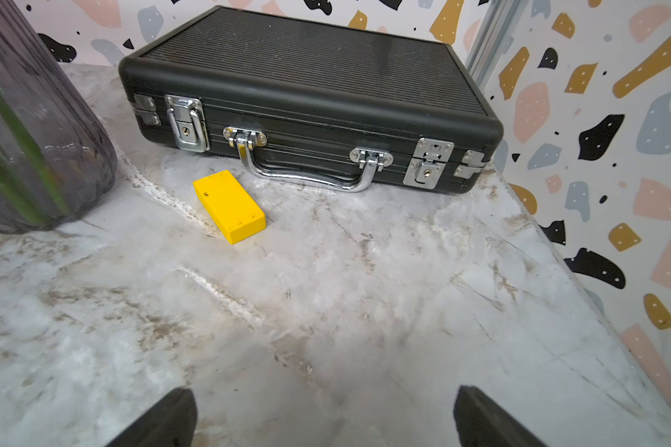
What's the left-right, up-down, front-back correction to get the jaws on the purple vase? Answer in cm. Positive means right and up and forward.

(-16.6, +7.4, +9.1)

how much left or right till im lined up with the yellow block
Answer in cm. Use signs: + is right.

-7.3

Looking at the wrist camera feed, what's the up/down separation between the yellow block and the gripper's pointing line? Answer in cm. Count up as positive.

+2.0

